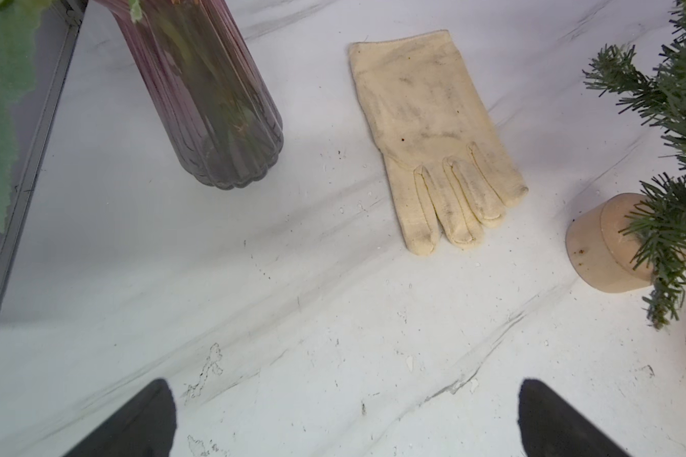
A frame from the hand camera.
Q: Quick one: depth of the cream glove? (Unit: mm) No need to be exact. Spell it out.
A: Three hundred seventy-one millimetres
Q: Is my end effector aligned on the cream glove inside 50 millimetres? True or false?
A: False
